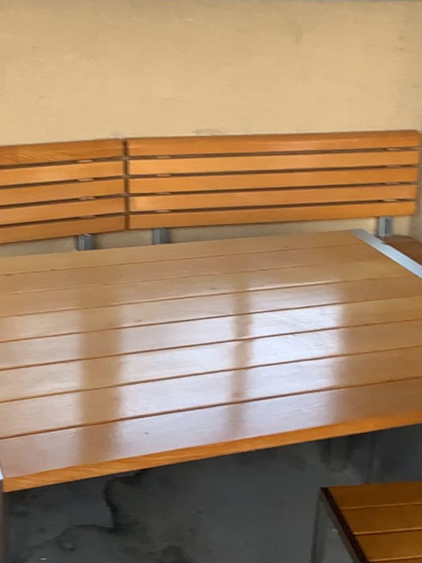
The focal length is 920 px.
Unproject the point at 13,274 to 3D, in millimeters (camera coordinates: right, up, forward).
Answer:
(-458, 17, 2119)

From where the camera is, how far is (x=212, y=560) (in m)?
2.37

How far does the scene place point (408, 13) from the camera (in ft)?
10.4

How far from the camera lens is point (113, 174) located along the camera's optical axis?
2.99m

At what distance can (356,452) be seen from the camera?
278 centimetres

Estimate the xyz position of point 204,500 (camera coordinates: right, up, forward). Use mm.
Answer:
(-19, -600, 2583)

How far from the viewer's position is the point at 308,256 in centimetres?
230

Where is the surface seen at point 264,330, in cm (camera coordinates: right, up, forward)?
(11, -10, 191)

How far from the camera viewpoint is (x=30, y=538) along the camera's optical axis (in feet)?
7.82

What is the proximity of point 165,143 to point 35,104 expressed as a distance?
45cm

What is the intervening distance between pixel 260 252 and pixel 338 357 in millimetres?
550

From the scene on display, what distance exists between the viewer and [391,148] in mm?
3275

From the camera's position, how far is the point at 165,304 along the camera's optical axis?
2.00 m

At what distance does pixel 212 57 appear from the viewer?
3019mm
